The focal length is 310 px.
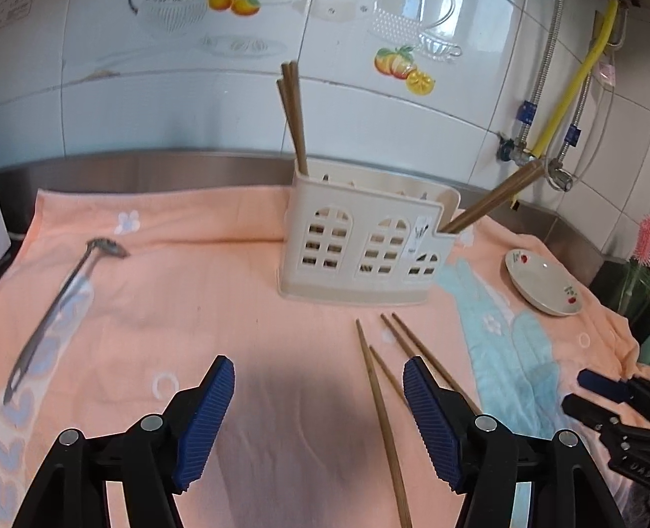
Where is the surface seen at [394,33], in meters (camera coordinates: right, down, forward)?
(0.094, -0.312, 0.322)

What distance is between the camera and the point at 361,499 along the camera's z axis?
181mm

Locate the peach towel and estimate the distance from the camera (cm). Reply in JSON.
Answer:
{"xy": [216, 279], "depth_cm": 33.7}

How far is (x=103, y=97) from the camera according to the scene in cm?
28.2

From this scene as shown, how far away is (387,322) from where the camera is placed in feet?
1.113

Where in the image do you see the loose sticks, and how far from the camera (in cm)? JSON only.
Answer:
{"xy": [379, 400], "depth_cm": 25.5}

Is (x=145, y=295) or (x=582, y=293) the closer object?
(x=145, y=295)

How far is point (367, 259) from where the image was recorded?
0.321 metres

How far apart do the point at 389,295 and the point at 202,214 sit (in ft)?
0.852

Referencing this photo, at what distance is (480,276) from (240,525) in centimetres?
49.0

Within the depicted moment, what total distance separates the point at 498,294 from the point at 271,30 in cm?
51.0

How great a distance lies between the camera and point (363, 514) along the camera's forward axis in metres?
0.171

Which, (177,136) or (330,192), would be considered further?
(177,136)

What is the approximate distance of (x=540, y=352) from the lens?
1.151ft

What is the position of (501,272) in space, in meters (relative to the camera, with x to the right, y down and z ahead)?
(0.322, 0.012, 0.497)

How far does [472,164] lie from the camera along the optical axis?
478 millimetres

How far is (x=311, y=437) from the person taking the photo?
218 millimetres

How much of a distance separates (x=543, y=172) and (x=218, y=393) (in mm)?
305

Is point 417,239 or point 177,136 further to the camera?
point 177,136

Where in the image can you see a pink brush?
(646,240)
